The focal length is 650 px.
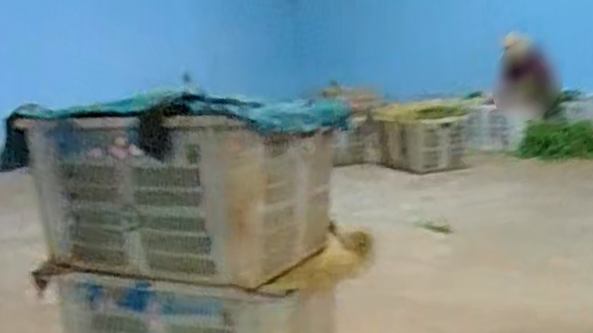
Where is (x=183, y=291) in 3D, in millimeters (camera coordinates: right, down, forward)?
(-263, 291, 1495)

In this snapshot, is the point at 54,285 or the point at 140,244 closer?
the point at 140,244

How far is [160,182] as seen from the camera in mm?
1457

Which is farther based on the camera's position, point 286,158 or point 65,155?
point 65,155

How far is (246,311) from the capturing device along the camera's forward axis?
1.439 m

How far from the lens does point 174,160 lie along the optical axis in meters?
1.431

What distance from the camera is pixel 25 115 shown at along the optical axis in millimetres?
1691

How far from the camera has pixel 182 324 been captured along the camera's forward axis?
4.997ft

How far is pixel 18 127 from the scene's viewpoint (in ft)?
5.240

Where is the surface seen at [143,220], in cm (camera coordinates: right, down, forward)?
(-35.1, 12.4, 148.4)

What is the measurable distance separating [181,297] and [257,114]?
1.597 feet

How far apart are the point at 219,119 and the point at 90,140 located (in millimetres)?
410

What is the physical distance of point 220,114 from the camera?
1361 mm

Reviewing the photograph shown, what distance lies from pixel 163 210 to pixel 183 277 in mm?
162

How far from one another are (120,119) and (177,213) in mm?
274

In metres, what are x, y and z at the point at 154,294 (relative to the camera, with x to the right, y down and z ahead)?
(-0.338, 0.304, 1.528)

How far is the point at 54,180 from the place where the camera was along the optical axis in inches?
65.00

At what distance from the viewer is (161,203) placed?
1465 mm

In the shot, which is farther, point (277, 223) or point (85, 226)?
point (85, 226)

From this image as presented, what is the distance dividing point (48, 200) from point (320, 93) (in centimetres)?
83.9

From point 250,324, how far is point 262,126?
1.481 ft
